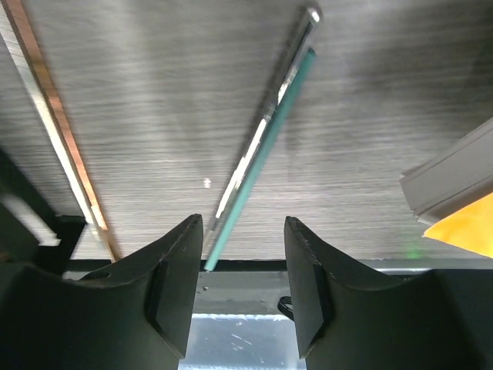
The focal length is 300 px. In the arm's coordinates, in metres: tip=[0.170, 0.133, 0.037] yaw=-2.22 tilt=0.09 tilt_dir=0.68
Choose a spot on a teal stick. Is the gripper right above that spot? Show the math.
Teal stick: at (278, 119)
Where the gripper would land: (246, 182)
Gap right in the image: about 0.013 m
Gap up in the image: about 0.044 m
Image right, in the arm's axes = (cos(yaw), sin(yaw)) = (cos(-2.22), sin(-2.22)) = (-0.605, -0.797)
Image up, in the arm's axes = (-sin(yaw), cos(yaw)) = (0.797, -0.605)
Move = gap right * image right + gap up * image up = 0.013 * (-0.605, -0.797) + 0.044 * (0.797, -0.605) = (0.027, -0.037) m
Goal = tip + move = (0.170, 0.133) + (0.027, -0.037) = (0.197, 0.096) m
Distance to move = sqrt(0.027^2 + (-0.037)^2) = 0.046 m
Lined up (within 0.02 m)? 0.046 >= 0.02, so no
